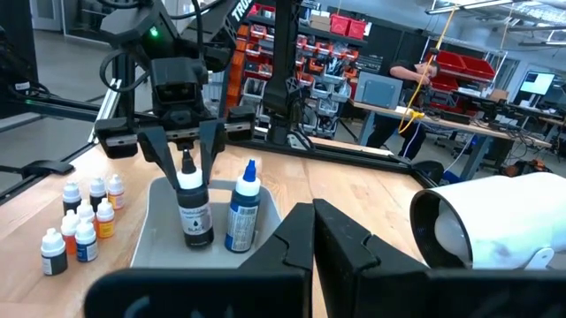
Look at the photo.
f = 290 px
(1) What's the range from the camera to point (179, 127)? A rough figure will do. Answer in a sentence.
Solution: It's 351 mm away.
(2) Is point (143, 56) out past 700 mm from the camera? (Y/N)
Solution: N
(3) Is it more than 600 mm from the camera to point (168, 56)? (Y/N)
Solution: N
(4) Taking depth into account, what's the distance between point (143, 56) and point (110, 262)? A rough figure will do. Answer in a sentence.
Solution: It comes to 239 mm.
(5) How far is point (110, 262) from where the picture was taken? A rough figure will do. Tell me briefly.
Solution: Somewhere near 306 mm.
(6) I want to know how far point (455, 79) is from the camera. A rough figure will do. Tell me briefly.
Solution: Somewhere near 3723 mm.
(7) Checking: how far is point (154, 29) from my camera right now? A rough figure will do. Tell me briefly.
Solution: Roughly 333 mm.
